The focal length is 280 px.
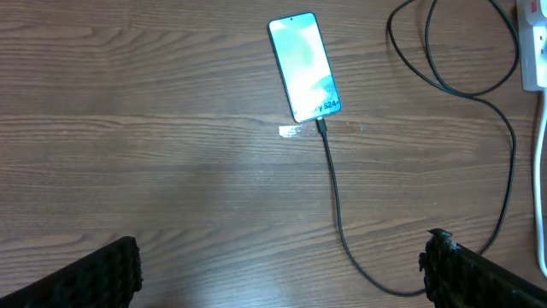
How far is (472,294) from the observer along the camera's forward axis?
0.075m

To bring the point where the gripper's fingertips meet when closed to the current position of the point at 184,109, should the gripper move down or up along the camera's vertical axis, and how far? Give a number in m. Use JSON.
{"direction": "up", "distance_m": 0.097}

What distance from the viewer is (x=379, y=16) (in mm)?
442

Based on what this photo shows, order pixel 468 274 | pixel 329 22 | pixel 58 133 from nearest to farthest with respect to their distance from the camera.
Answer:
pixel 468 274 → pixel 58 133 → pixel 329 22

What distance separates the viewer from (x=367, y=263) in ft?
1.407

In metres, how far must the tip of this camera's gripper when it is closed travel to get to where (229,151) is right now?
0.317

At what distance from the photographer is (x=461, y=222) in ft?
1.489

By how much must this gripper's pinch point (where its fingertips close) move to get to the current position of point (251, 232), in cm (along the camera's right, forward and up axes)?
(-3.2, 31.0, -8.0)

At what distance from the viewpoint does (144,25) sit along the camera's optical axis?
15.43 inches

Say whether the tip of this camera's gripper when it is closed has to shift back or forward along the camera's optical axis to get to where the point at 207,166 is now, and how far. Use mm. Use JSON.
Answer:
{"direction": "forward", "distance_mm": 303}

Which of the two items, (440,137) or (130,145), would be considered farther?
(440,137)

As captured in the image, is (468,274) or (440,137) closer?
(468,274)

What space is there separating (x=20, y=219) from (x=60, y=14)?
280 millimetres

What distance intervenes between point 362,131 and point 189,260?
32.1 cm

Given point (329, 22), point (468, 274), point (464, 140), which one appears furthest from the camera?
point (464, 140)

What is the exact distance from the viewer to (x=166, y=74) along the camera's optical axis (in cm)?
39.4

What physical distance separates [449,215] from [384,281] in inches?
6.03

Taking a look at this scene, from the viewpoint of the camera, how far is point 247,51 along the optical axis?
1.349 ft

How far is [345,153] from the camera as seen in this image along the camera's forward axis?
1.404 feet

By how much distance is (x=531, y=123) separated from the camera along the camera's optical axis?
1.566ft

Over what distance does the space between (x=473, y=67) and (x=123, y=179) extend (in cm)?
57.9

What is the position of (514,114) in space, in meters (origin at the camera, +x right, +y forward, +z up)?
(0.413, 0.473, 0.069)

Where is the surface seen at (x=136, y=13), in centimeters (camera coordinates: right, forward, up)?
(-19.6, 39.1, 20.0)

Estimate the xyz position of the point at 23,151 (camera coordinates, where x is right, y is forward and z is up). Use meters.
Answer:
(-0.333, 0.365, 0.003)

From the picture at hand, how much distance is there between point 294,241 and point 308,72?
0.253 meters

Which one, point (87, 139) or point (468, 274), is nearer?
point (468, 274)

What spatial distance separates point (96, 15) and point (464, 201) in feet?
2.063
